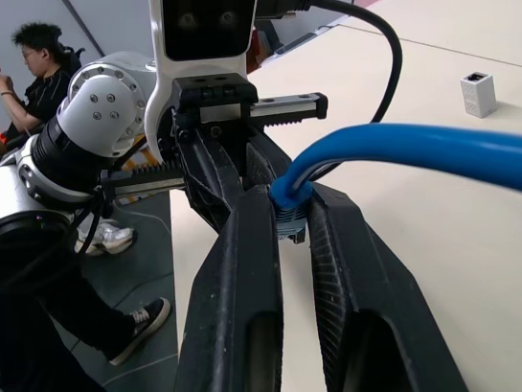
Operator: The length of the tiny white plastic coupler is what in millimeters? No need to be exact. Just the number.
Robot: 40
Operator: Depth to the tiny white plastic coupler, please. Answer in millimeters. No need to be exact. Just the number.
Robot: 308
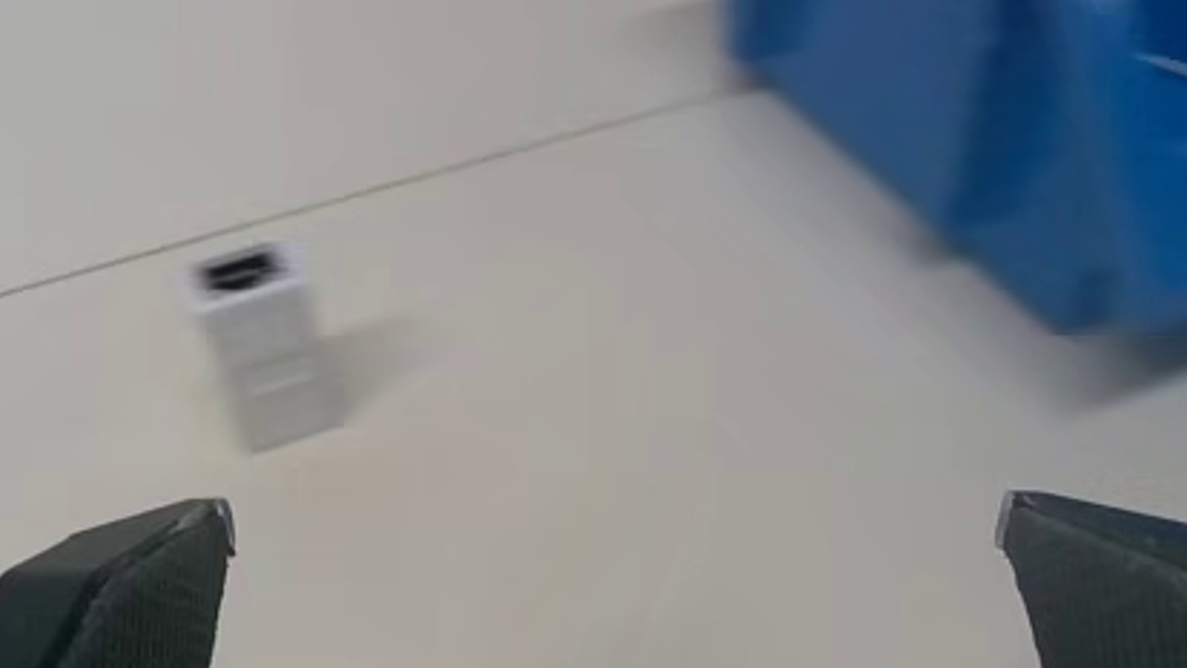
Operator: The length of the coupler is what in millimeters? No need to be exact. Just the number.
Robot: 37
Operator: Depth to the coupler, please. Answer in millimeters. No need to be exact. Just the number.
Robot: 208
